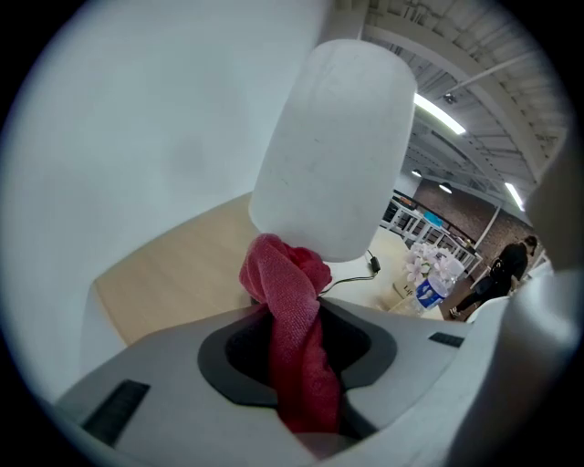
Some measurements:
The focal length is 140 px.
Tell me the depth offset from pixel (x=197, y=156) to pixel (x=378, y=266). Answer: Pixel (x=378, y=266) sits 0.082 m further back.
Tell me the depth offset from pixel (x=271, y=295) to pixel (x=391, y=301). Answer: Pixel (x=391, y=301) sits 0.266 m further back.
Tell me the depth offset from pixel (x=223, y=304) to pixel (x=366, y=285). Answer: Pixel (x=366, y=285) sits 0.147 m further back.
Say the depth of pixel (x=286, y=276). Answer: Estimated at 0.096 m.
